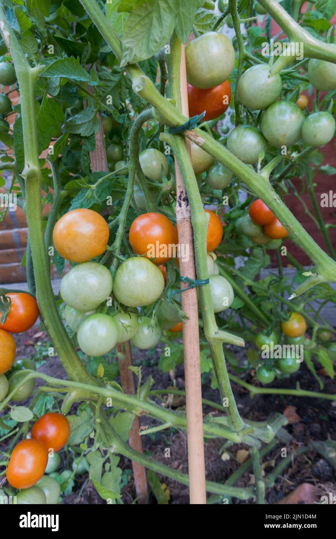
1. Can you tell if the ripening tomato @ <81, 235> is more than 10 inches away from the camera?
yep
2. Estimate the true distance between the green leaf @ <69, 71> and the ripening tomato @ <81, 235>.
6.8 inches
3. Would the point at <56, 431> be more than 50 inches from the camera in this shot?
nope
4. What's the depth of the green plant tie @ <188, 287> in this frame?
16.7 inches
5. Distance of the wooden stake @ <191, 329> from the lens?
17.6 inches
6. Give me the range from the camera to the green leaf @ <69, 71>.
17.2 inches
7. What's the depth to the green tomato @ <209, 59>?
16.5 inches
8. camera to the point at <122, 282> distance pls
16.4 inches
